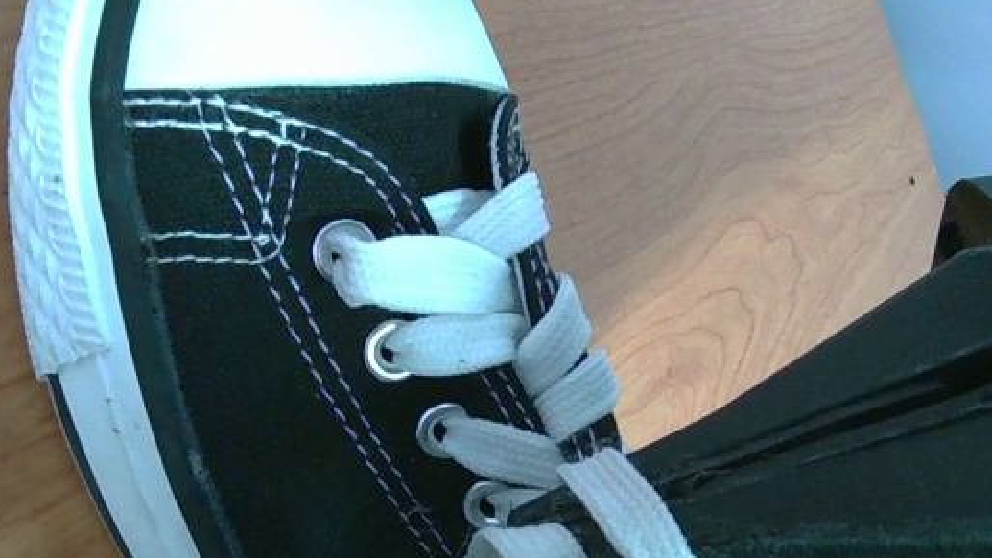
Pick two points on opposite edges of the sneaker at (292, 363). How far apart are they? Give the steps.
True span ≈ 7.5 cm
Endpoints: (74, 451), (548, 261)
Span in pixels = √((548 − 74)² + (451 − 261)²) = 511 px
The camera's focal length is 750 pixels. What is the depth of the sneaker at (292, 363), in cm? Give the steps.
Depth = focal length × true span ÷ span in pixels = 750 × 7.5 ÷ 511 = 11.0 cm
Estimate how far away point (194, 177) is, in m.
0.099
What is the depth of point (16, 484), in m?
0.107
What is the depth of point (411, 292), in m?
0.102
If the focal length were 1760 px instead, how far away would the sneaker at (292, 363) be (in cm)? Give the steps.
Depth = focal length × true span ÷ span in pixels = 1760 × 7.5 ÷ 511 = 25.8 cm
